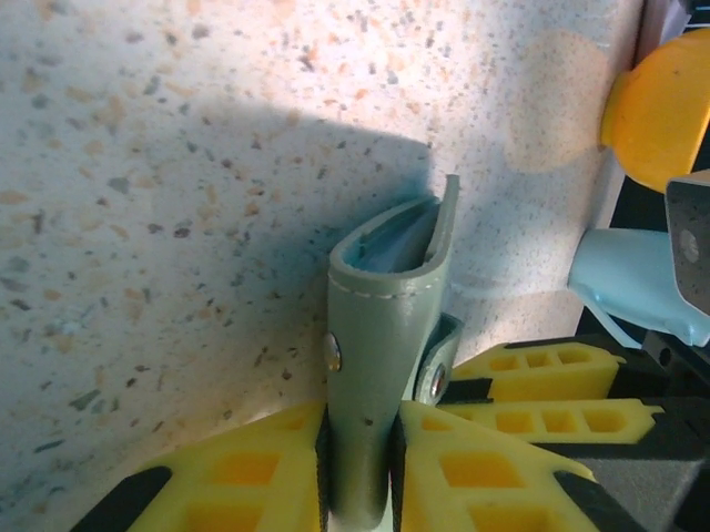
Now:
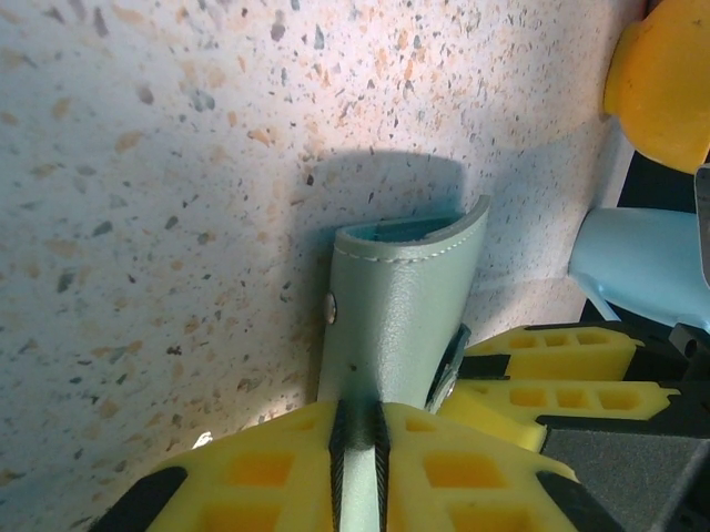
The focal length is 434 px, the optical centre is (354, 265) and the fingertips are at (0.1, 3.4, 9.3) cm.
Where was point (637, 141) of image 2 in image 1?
[628, 168]
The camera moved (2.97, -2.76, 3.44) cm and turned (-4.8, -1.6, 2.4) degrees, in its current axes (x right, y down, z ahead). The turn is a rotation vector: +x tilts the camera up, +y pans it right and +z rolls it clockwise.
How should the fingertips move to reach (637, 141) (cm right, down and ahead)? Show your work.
Same point in image 1: (628, 168)
Lens distortion: small
Without the rotation = (628, 168) rotated by (4.8, 1.6, -2.4) degrees = (647, 115)
Shift in y = 115 - 141 = -26 px
Pixels from centre = 115 - 265 = -150 px
Depth = (focal length · move down - pixels from centre · move ahead) / shift = (434 · (-2.76) - (-150) · 3.44) / (-26) = (-1197.84 - (-516)) / (-26) = -681.84 / (-26) = 26.2 cm
Right of the camera ≈ 17.3 cm
Down from the camera ≈ -7.6 cm
From the fingertips = (right, down, depth) - fingertips = (17.3, -7.6, 26.2) - (0.1, 3.4, 9.3) = (17.2, -11.0, 16.9) cm
Would the fingertips close on that exact spot? no
